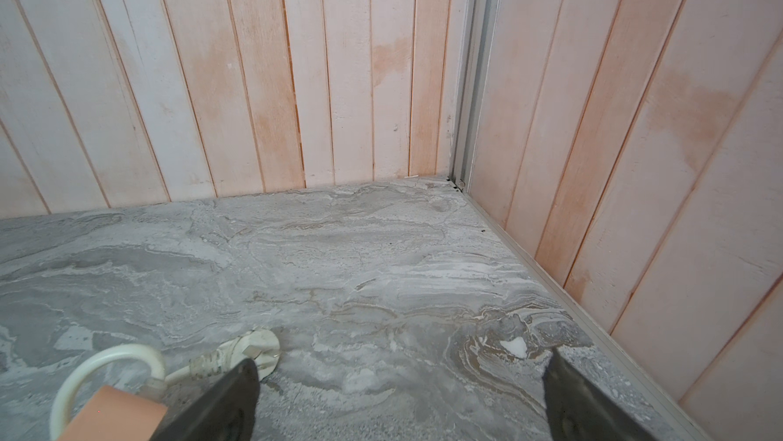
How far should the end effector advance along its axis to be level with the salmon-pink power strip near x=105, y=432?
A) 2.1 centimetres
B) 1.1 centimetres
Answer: B
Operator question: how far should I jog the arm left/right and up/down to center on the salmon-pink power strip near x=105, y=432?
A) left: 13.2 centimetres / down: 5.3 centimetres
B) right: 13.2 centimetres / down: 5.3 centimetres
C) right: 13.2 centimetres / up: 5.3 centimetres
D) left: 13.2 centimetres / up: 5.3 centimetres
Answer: A
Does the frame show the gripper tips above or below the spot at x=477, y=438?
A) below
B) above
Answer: B
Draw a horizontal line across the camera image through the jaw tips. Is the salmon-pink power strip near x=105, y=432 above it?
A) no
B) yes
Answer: A
